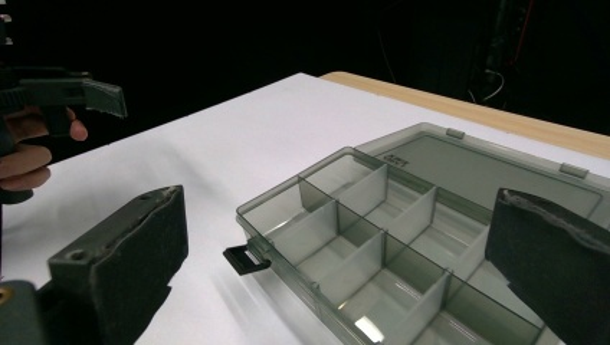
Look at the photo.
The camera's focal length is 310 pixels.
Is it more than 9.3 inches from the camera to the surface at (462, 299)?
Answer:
No.
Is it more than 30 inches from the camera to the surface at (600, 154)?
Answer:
No.
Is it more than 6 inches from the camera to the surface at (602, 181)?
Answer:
Yes.
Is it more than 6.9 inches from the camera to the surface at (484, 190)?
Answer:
Yes.
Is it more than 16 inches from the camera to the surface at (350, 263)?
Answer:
No.
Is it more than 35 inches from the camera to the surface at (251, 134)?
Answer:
No.
